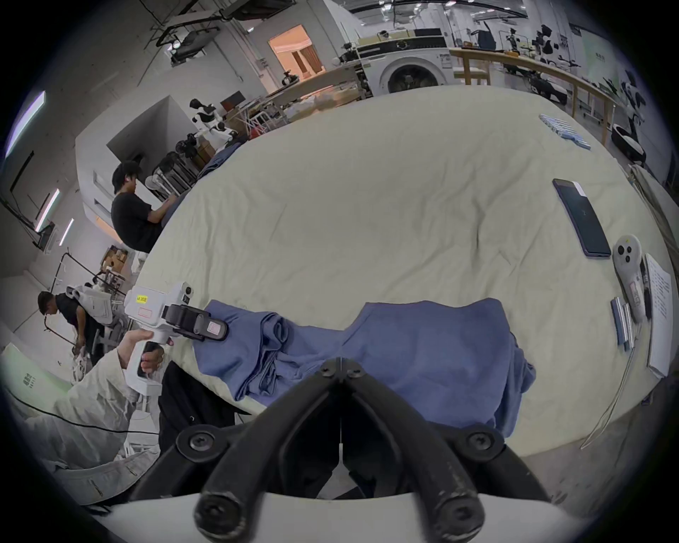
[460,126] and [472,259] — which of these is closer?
[472,259]

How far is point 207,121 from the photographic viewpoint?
2463 millimetres

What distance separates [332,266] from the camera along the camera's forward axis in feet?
0.990

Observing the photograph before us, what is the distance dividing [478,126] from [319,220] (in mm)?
479

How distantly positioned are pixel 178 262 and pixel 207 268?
0.739ft

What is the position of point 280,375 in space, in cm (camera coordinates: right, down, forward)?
(-7.8, 13.8, 23.7)

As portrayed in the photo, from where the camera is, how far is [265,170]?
58.7 cm

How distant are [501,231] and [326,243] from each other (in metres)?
0.272

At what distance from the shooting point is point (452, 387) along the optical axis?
0.159 metres

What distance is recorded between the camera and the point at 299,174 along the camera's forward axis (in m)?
0.479

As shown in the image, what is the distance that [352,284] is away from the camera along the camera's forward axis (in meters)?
0.274

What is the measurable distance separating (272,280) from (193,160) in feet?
17.191

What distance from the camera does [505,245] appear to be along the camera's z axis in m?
0.208

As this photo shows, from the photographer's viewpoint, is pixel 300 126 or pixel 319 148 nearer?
pixel 319 148

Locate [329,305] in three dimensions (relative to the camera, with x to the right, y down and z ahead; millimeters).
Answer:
(-13, 46, 272)

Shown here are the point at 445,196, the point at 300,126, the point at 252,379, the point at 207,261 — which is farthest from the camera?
the point at 300,126

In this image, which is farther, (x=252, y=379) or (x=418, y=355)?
(x=252, y=379)

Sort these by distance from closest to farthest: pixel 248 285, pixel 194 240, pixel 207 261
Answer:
pixel 248 285 → pixel 207 261 → pixel 194 240

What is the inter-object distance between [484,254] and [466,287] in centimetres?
5.5

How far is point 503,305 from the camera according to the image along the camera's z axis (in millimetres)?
180

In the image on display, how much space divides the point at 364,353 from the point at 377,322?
0.039m

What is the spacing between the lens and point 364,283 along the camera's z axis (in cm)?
26.8

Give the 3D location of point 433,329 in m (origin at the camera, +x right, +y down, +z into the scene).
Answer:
(0.103, 0.063, 0.199)
